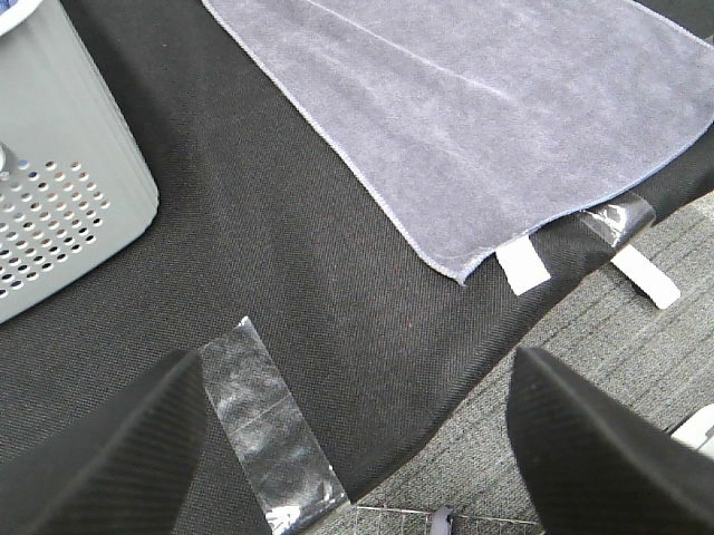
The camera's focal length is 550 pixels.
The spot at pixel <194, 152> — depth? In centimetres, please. 44.8 cm
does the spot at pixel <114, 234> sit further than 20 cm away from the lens yes
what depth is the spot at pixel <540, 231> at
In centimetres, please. 39.5 cm
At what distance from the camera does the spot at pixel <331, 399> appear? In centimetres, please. 34.4 cm
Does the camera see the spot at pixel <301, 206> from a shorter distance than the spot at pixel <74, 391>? no
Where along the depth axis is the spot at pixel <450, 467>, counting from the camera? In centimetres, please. 100.5 cm
